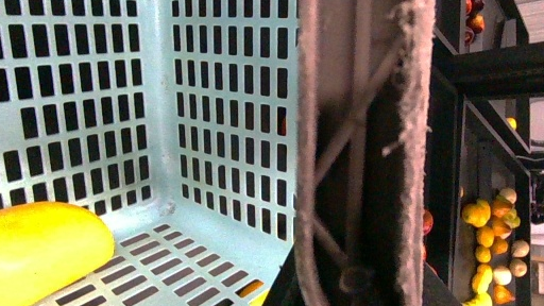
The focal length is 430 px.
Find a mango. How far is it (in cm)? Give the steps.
Pixel: (30, 258)
Edge pixels: (21, 204), (43, 298)
Span in pixels = sqrt((43 - 21)^2 + (298 - 204)^2) = 97 px
Physical span ≈ 6.0 cm
Distance = focal length * physical span / span in pixels = 430 * 6.0 / 97 = 26.6 cm
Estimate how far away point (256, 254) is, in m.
0.320
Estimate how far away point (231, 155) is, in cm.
32.4
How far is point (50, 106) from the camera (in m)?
0.293
